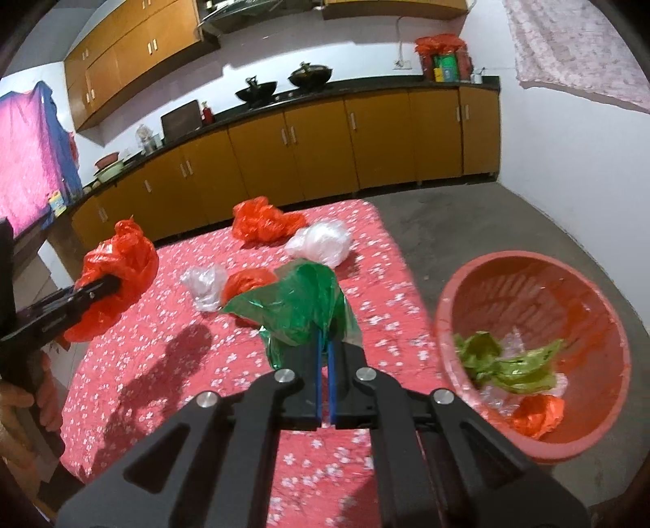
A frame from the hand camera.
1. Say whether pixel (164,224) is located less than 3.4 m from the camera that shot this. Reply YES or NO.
YES.
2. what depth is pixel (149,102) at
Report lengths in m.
1.53 m.
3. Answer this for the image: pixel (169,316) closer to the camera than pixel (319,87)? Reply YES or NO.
YES.
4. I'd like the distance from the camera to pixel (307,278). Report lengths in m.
0.11 m.
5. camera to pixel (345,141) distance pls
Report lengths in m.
1.44 m.
